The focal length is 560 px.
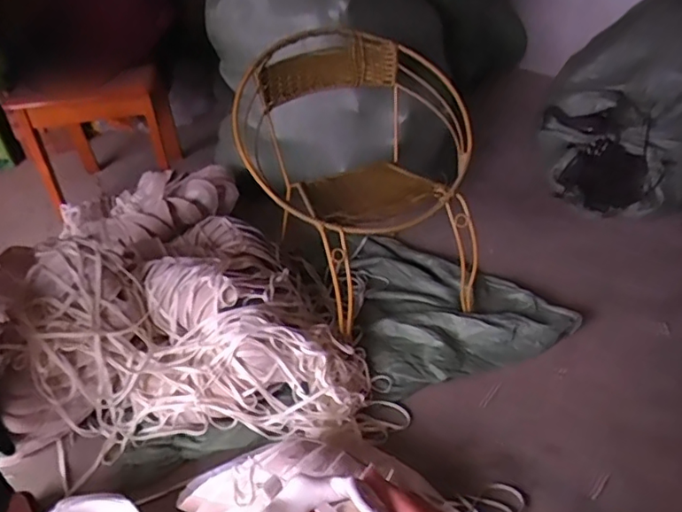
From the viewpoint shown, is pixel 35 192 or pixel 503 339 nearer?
pixel 503 339

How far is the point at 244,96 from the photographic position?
139.0 centimetres

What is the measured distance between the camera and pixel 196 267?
1.20 m

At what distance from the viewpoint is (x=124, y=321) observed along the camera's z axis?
1.11 metres

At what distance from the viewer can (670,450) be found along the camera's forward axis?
3.553ft

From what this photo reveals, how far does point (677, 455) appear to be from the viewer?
3.526 feet

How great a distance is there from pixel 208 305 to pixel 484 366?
659 mm

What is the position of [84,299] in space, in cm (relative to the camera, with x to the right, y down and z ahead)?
(-49.1, 8.4, 107.0)

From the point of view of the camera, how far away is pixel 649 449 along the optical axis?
1.10m

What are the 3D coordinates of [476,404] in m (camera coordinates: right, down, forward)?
(0.286, 0.312, 1.175)

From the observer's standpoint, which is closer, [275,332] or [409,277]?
[275,332]

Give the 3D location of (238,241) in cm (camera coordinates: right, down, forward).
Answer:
(-27.0, -3.9, 147.7)

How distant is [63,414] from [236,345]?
13.57 inches

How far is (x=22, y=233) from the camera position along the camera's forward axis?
1.86 meters

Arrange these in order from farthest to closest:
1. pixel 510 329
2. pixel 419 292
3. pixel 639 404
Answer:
1. pixel 419 292
2. pixel 510 329
3. pixel 639 404

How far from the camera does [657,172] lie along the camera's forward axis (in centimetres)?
181.2

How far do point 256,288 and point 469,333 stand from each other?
531 mm

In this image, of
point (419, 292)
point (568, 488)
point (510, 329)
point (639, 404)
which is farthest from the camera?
point (419, 292)

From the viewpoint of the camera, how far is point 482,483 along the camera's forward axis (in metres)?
1.05

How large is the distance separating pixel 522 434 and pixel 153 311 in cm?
80.5

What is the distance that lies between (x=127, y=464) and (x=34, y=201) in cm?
130.2

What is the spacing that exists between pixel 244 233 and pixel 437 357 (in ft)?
2.05

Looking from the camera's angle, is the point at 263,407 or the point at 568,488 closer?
the point at 568,488
